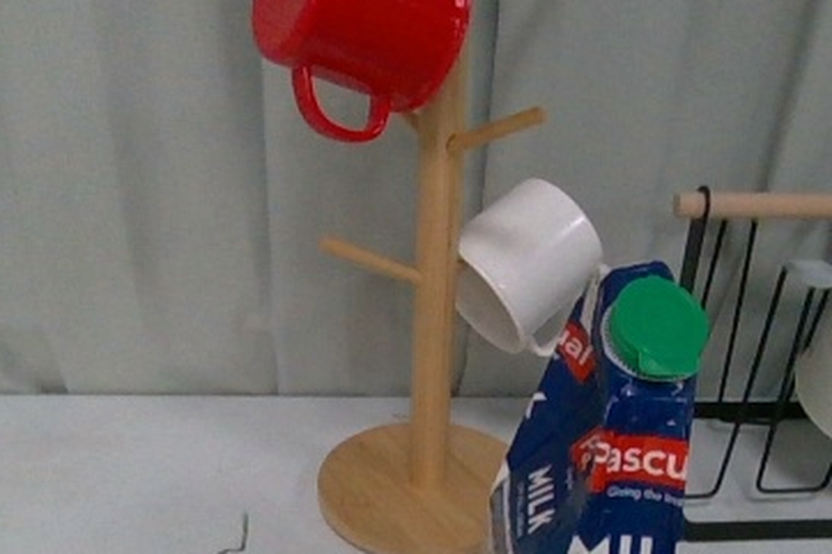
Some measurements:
Prompt: To push the cup away from the cap at [658, 329], which side of the cup does my hand go on, left or right, from the camera's view?
Response: right

Prompt: To make space for a caption beside the cap at [658, 329], away from the cup, should the image be padded on the right or left edge?
Response: right

Prompt: With only the camera's flash lighting them and equally reflective surfaces, which should I tell someone will look dimmer, the cap at [658, 329] or the cup?
Response: the cup

Prompt: If someone wrongly assumed the cap at [658, 329] and the cup were equally far from the camera, would they overestimate or underestimate how big the cup is compared with the cap at [658, 329]?
Response: underestimate

